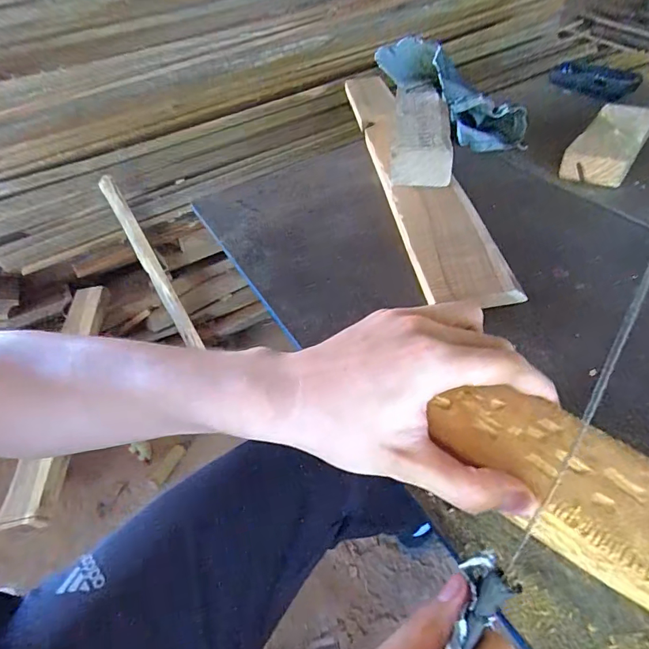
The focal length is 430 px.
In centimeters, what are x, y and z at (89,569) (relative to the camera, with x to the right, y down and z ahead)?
(-20.8, 21.6, 38.0)

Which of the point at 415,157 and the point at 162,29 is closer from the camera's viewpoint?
the point at 415,157

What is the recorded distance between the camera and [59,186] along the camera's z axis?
48.75 inches

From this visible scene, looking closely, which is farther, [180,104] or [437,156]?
[180,104]

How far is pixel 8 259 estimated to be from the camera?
1.14 m

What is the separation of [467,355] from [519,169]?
34.8cm

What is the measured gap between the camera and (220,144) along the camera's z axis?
129.0 cm

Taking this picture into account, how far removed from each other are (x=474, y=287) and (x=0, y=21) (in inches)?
57.53

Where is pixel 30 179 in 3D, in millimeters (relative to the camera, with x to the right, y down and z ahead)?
(-831, -410, 1214)

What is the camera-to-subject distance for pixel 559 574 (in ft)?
0.68

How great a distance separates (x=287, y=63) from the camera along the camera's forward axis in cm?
131.2

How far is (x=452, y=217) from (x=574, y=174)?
157mm

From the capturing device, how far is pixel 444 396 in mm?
231

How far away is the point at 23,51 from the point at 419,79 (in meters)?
1.18

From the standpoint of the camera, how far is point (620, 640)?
18.7 centimetres

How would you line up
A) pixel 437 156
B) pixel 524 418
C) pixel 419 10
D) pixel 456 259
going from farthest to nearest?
pixel 419 10 → pixel 437 156 → pixel 456 259 → pixel 524 418

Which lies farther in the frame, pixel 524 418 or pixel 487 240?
pixel 487 240

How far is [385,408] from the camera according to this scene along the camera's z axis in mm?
206

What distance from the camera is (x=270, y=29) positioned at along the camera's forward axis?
4.321 feet

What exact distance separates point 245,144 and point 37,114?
0.57m

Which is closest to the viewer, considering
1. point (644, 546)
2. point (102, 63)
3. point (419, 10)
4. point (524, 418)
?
point (644, 546)

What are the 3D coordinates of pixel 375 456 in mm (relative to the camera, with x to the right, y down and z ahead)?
(25, 64, 209)

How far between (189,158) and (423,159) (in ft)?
3.46
